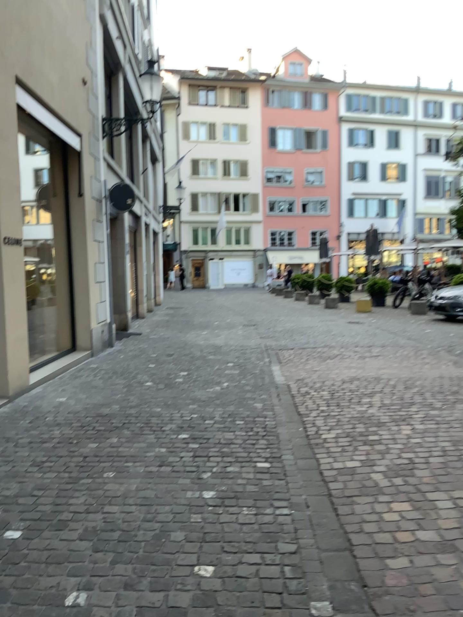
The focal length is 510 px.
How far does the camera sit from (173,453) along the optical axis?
3.73 meters

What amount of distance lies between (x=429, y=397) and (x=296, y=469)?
1.99 meters

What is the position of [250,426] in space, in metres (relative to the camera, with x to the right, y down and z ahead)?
(0.17, 1.07, 4.40)

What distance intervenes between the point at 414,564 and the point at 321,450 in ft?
4.90

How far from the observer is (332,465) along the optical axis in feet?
11.4

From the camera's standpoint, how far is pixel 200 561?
2.34m

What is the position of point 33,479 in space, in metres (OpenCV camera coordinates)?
(-1.25, 1.13, 3.25)

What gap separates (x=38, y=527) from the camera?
264 cm

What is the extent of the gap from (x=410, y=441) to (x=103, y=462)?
87.6 inches

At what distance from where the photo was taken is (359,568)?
2270 millimetres

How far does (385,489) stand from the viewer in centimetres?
303

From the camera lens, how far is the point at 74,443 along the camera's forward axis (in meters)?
3.91

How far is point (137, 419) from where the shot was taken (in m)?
4.51

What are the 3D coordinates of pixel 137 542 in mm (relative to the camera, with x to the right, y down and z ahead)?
(-453, 1172, 2498)

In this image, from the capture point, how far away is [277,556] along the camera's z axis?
93.9 inches
